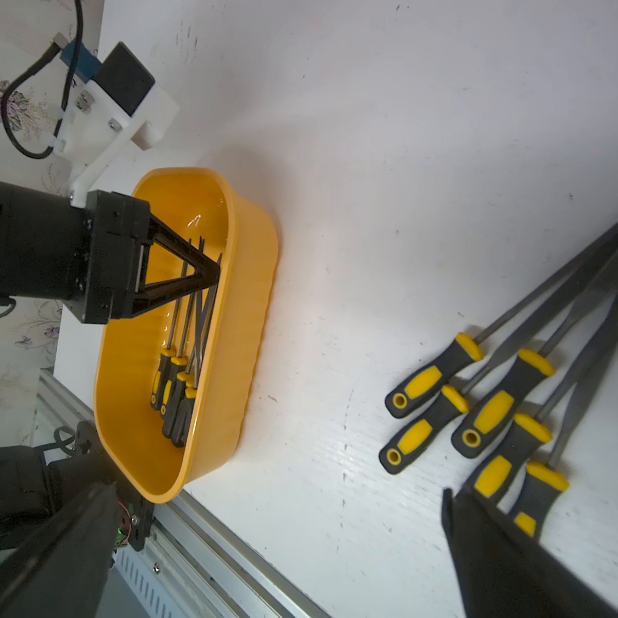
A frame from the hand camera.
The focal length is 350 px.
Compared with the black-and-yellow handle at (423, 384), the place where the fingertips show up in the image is lower.
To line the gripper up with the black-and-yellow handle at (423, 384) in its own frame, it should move 8.5 cm to the right and 3.8 cm down.
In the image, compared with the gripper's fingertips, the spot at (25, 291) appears higher.
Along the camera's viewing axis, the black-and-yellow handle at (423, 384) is 19.9 cm out.
